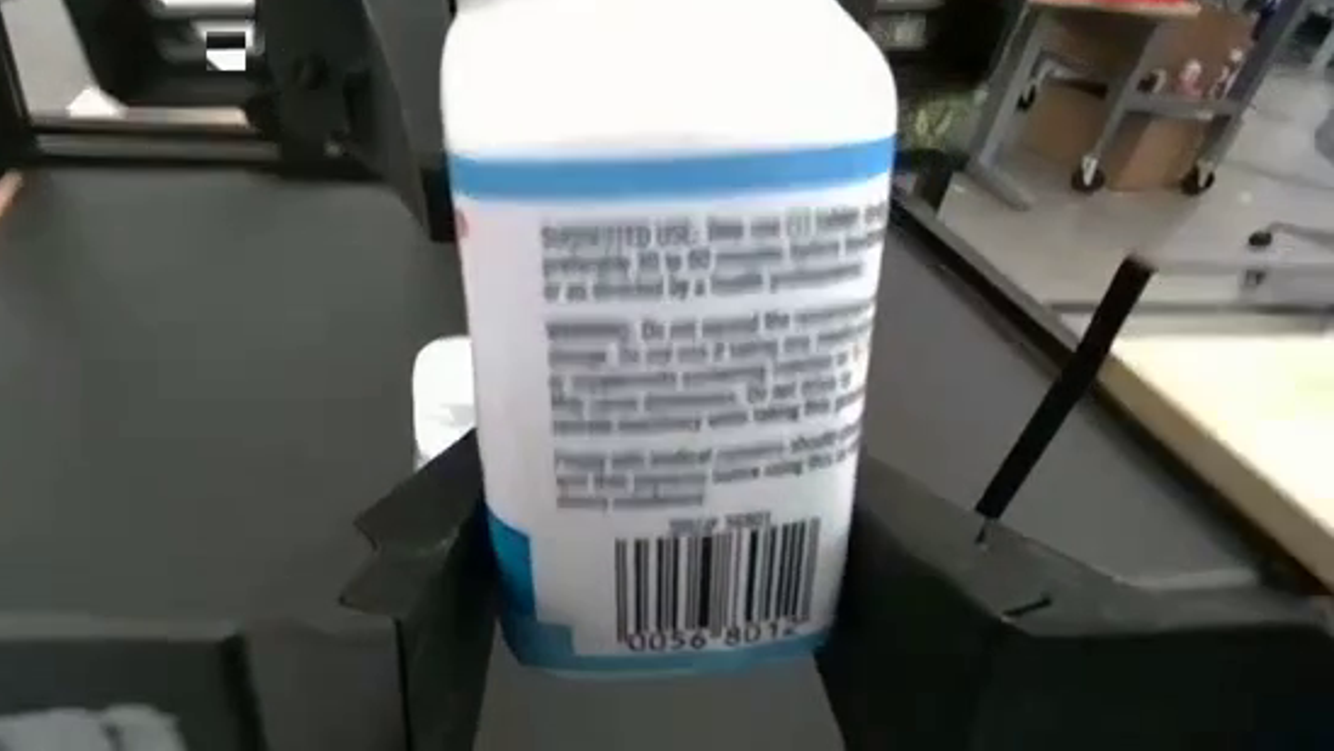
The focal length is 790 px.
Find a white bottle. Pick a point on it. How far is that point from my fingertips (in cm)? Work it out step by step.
Where the fingertips would meet: pixel (636, 451), depth ~ 10.9 cm
White bottle: pixel (671, 93), depth ~ 6.7 cm
Forward = object depth - fingertip depth = 6.7 - 10.9 = -4.2 cm
Right of the fingertips ~ -0.1 cm
Down from the fingertips ~ -3.7 cm
Straight-line distance = sqrt(forward**2 + right**2 + down**2) = sqrt((-4.2)**2 + (-0.1)**2 + (-3.7)**2) = 5.6 cm
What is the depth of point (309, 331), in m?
0.465
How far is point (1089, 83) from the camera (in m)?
3.187
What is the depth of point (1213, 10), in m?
2.930
